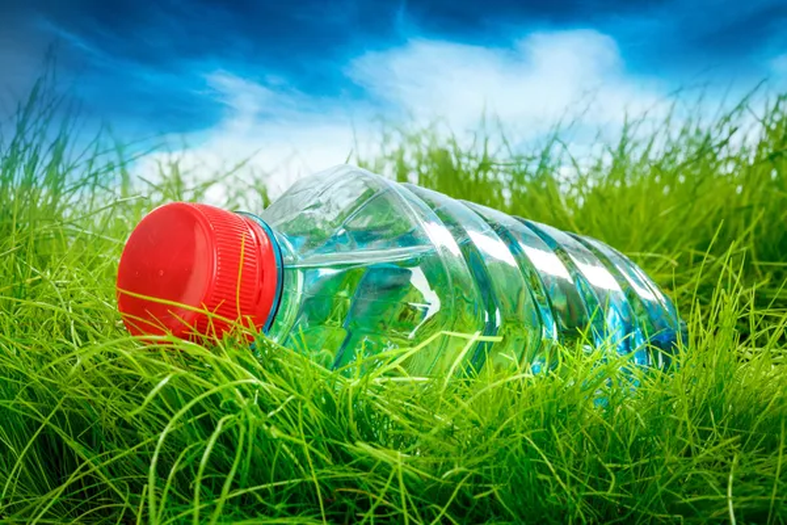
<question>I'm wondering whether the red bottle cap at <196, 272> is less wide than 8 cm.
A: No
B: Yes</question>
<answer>B: Yes</answer>
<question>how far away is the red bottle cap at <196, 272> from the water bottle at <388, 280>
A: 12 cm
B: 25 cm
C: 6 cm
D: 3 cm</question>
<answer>C: 6 cm</answer>
